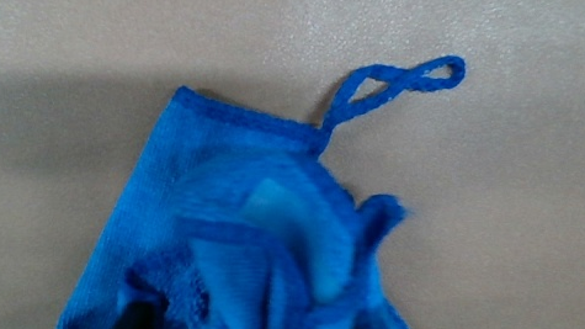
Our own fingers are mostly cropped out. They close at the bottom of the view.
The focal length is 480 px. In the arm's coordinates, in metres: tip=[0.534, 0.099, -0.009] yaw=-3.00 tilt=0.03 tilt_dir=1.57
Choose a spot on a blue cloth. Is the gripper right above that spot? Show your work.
Blue cloth: pixel (230, 227)
Going straight down, the gripper lands at: (236, 323)
Gap right in the picture ≈ 0.003 m
Gap up in the picture ≈ 0.047 m
Picture right, in the arm's axes = (cos(yaw), sin(yaw)) = (cos(-3.00), sin(-3.00)) = (-0.990, -0.141)
Picture up, in the arm's axes = (-sin(yaw), cos(yaw)) = (0.141, -0.990)
Move = gap right × picture right + gap up × picture up = 0.003 × (-0.990, -0.141) + 0.047 × (0.141, -0.990) = (0.004, -0.047) m
Target = tip + move = (0.534, 0.099) + (0.004, -0.047) = (0.538, 0.052) m
Length of the move = √(0.004² + (-0.047)²) = 0.047 m
Lined up (within 0.02 m)? 0.047 ≥ 0.02, so no
